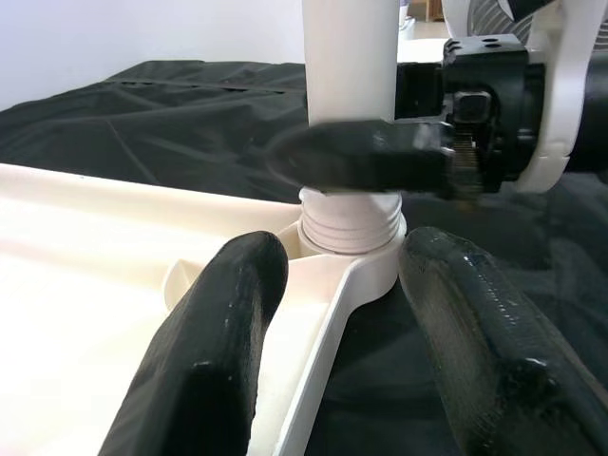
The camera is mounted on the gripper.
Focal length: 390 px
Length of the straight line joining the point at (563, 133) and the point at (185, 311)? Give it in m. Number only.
0.140
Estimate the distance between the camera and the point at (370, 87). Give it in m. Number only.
0.153
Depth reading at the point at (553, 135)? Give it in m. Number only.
0.137
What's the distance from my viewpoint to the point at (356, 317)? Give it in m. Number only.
0.210
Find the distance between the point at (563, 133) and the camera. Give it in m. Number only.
0.136
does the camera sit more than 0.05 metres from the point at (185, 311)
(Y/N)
Y
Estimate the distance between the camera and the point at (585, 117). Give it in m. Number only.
0.135
